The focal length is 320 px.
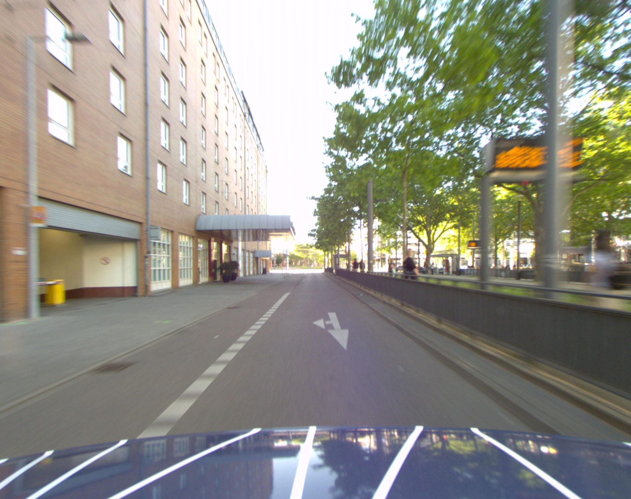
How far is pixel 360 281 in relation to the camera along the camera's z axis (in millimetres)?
17979

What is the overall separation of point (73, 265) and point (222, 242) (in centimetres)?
1687

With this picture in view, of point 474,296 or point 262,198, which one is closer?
point 474,296

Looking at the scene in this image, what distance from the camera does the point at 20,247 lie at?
373 inches

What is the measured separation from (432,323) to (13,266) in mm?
11838

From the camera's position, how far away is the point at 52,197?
35.3ft

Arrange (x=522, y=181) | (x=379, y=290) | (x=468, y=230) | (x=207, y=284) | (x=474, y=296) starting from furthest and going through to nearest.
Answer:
(x=468, y=230) > (x=207, y=284) > (x=379, y=290) > (x=522, y=181) > (x=474, y=296)

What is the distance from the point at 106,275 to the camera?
52.1 feet

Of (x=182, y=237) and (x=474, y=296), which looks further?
(x=182, y=237)

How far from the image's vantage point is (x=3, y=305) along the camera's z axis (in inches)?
351

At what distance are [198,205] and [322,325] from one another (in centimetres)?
1966

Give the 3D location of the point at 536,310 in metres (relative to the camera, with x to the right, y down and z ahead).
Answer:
(2.55, 0.71, 3.61)

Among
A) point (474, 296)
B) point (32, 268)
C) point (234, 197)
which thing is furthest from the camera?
point (234, 197)

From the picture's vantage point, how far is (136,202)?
15937mm

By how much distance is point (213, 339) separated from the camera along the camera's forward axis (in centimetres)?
750

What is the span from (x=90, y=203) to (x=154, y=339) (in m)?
8.22

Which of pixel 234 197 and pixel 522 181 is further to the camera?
pixel 234 197

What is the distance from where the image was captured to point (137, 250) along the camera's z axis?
56.8ft

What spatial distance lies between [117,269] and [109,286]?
91 centimetres

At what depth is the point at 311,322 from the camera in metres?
9.41

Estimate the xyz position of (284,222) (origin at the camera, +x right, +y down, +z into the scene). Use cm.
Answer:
(-240, -204, 2466)

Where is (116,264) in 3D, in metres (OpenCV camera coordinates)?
(-10.22, 0.82, 16.16)

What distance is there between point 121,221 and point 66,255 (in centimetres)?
345
